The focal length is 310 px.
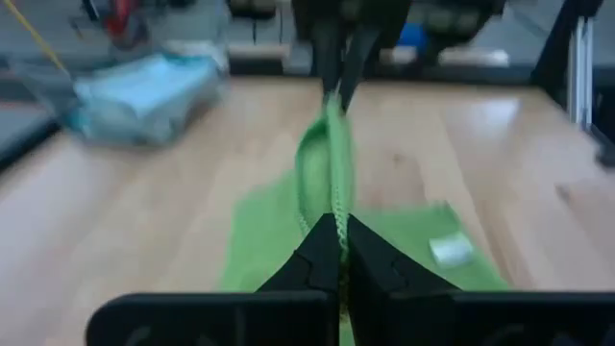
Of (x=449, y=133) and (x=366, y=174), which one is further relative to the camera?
(x=449, y=133)

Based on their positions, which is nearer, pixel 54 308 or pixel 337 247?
pixel 337 247

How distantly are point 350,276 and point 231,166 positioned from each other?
323mm

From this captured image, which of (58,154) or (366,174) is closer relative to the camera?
(366,174)

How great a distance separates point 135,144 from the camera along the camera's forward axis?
0.404 m

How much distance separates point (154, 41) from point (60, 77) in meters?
0.198

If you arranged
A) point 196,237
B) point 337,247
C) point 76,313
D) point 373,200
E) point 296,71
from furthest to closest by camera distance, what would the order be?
point 296,71 > point 373,200 > point 196,237 > point 76,313 > point 337,247

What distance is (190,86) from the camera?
0.431m

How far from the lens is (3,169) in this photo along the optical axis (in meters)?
0.377

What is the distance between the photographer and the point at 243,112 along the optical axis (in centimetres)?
49.4

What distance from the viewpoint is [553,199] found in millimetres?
333

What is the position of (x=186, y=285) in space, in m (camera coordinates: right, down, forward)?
(-0.103, 0.092, 0.260)

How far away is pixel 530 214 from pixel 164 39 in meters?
0.606

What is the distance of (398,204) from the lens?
13.05 inches

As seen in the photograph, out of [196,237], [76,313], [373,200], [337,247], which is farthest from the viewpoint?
[373,200]

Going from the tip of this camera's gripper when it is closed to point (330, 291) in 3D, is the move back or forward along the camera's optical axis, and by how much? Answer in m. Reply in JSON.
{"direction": "back", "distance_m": 0.052}

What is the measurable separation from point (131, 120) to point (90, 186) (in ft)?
0.297

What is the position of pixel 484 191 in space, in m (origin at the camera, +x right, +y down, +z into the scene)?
(0.195, 0.017, 0.344)

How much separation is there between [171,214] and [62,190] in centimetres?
14.6

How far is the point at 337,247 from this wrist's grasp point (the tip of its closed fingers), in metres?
0.031

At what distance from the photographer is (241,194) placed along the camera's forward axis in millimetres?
346

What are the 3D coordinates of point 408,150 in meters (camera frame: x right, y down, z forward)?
(0.130, -0.034, 0.410)

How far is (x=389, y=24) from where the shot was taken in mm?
202

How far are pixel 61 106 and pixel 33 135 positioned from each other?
2.78 inches

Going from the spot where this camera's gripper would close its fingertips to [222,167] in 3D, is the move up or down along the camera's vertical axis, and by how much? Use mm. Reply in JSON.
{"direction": "up", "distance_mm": 29}

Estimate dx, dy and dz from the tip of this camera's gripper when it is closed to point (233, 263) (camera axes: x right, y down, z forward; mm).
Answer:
(-77, 58, 164)

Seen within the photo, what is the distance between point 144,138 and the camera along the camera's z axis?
0.391 metres
